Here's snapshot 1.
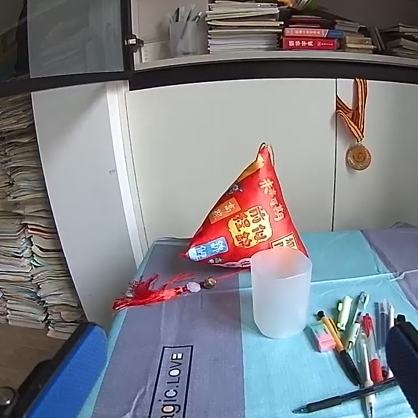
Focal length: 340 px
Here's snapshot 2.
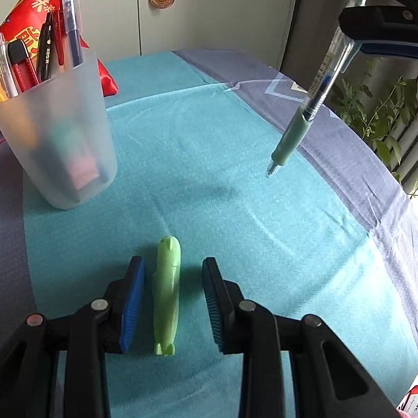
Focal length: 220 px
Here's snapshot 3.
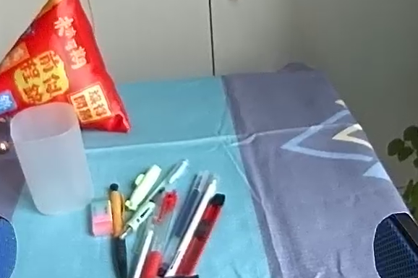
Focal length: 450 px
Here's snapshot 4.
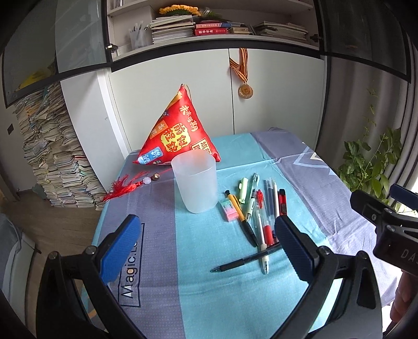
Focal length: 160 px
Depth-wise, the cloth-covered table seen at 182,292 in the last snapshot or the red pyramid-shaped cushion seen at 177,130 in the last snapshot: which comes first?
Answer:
The cloth-covered table
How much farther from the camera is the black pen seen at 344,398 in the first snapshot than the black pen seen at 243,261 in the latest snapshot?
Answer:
106 mm
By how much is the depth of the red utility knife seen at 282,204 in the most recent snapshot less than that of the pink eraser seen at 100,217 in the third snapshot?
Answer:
140 mm
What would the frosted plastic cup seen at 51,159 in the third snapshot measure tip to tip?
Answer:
116 mm
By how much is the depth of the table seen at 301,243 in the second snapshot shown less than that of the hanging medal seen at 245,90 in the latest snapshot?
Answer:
475 mm
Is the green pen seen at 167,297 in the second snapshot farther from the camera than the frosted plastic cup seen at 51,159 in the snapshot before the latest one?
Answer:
No
